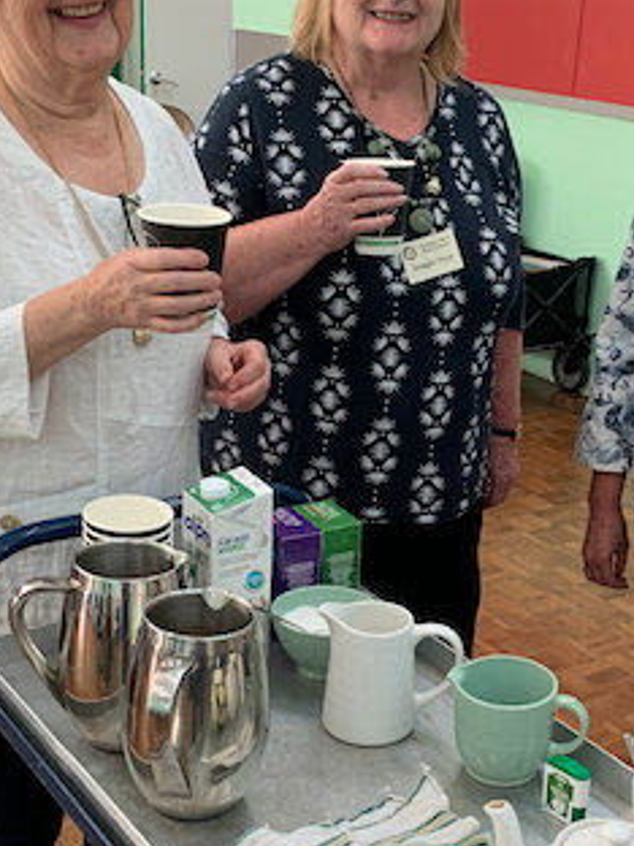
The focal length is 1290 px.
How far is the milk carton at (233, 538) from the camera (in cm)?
134.5
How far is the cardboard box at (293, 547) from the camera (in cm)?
147.1
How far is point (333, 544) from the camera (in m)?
1.507
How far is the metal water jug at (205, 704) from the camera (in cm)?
112.0
